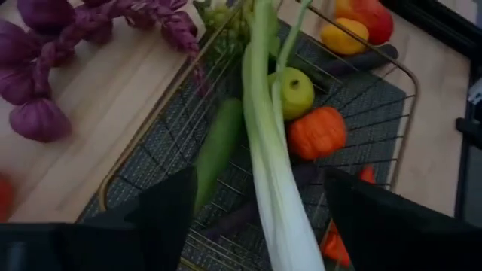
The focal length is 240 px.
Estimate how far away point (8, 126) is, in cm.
27.5
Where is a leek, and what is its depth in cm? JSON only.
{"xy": [275, 173], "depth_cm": 24.1}
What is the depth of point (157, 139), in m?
0.31
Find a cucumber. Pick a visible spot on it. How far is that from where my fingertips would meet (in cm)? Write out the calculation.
Where the fingertips would meet: at (265, 180), depth ~ 11.0 cm
Cucumber: at (218, 147), depth ~ 27.6 cm
Forward = object depth - fingertip depth = 27.6 - 11.0 = 16.6 cm
Right of the fingertips ~ -3.7 cm
Down from the fingertips ~ -0.8 cm
Distance = sqrt(forward**2 + right**2 + down**2) = sqrt(16.6**2 + (-3.7)**2 + (-0.8)**2) = 17.0 cm
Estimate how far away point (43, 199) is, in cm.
26.3
